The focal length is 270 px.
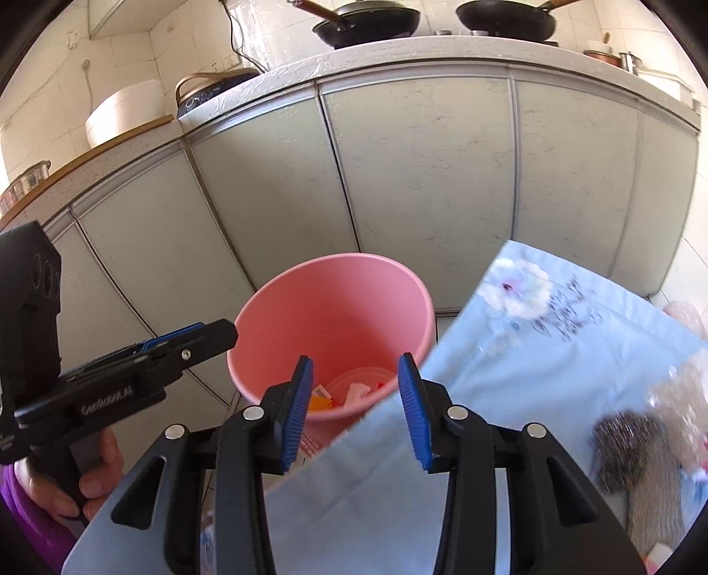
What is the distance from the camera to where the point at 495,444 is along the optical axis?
0.209 feet

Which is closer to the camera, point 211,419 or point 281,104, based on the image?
point 281,104

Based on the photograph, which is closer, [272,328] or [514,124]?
[272,328]

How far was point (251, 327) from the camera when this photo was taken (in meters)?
0.311

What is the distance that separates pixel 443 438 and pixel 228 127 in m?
0.689

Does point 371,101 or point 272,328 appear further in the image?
point 371,101

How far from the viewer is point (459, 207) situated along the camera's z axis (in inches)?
22.33

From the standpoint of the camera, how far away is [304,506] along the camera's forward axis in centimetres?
14.4

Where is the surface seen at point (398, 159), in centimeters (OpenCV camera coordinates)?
(9.2, -27.7, 52.1)

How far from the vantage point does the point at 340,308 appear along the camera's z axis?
39.6 centimetres

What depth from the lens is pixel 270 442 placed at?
2.57 inches

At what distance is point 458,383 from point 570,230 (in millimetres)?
622

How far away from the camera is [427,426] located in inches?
2.90

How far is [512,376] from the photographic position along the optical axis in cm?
18.9

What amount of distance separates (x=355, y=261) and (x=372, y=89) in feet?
1.197

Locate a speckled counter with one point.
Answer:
[442,49]

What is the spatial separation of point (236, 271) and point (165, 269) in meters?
0.266

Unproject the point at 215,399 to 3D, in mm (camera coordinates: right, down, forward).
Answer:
(-374, 291, 623)
